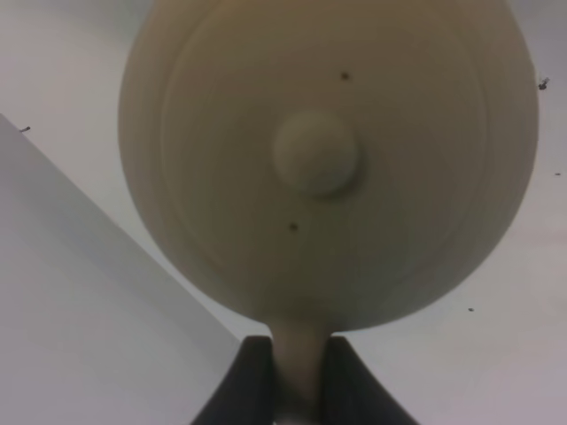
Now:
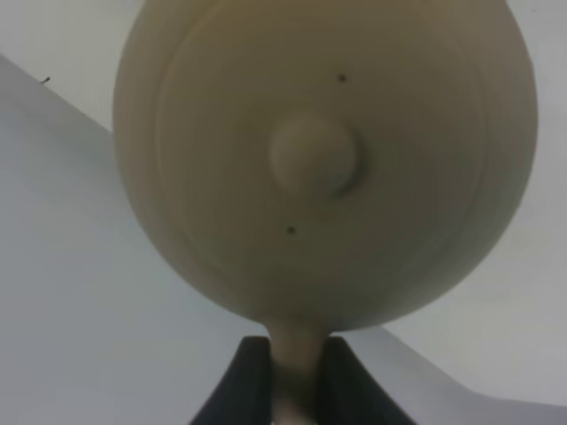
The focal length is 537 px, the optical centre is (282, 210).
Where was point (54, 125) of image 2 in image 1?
[22, 175]
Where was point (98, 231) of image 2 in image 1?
[46, 288]
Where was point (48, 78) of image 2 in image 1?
[28, 127]
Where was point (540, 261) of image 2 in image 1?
[485, 367]
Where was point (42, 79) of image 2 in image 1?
[21, 127]
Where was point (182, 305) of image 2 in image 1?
[120, 377]
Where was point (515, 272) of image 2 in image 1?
[460, 375]
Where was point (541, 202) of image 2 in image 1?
[492, 308]
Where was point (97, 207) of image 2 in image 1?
[49, 263]
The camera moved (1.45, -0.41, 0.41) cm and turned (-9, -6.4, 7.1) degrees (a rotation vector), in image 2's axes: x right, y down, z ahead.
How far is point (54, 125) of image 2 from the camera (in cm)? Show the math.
Same point in image 1: (22, 175)
Lens distortion: small
Without the rotation = (22, 175) rotated by (9, 6.4, -7.1) degrees = (81, 121)
Shift in x = 81 - 54 = 27 px
Pixels from centre = 81 - 282 = -201 px
Depth = (focal length · move right - pixels from centre · move ahead) / shift = (537 · 1.45 - (-201) · 0.41) / 27 = (778.65 - (-82.41)) / 27 = 861.06 / 27 = 31.9 cm
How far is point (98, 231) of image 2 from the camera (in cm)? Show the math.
Same point in image 1: (46, 288)
Lens distortion: small
Without the rotation = (46, 288) rotated by (9, 6.4, -7.1) degrees = (123, 225)
Shift in x = 123 - 98 = 25 px
Pixels from centre = 123 - 282 = -159 px
Depth = (focal length · move right - pixels from centre · move ahead) / shift = (537 · 1.45 - (-159) · 0.41) / 25 = (778.65 - (-65.19)) / 25 = 843.84 / 25 = 33.8 cm
